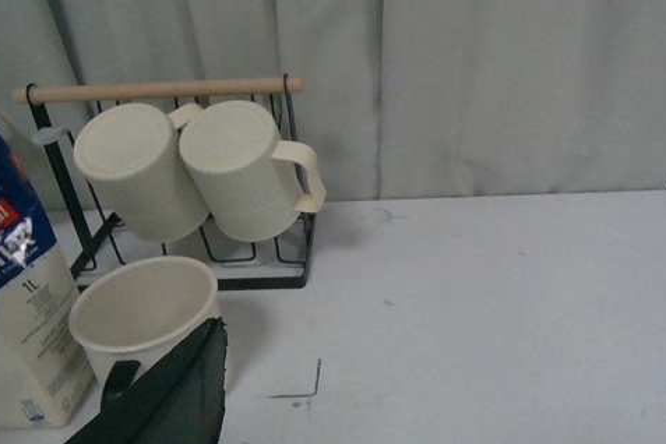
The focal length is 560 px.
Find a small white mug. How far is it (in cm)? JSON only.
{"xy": [236, 155], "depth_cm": 40.9}
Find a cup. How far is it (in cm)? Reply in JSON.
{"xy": [124, 151], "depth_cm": 41.1}
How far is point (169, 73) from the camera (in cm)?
52.5
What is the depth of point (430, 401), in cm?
39.9
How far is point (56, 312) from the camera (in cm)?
37.1
